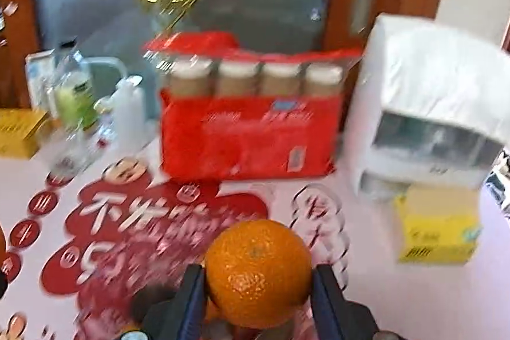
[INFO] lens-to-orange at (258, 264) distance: 11 cm
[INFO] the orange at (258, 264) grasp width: 4 cm
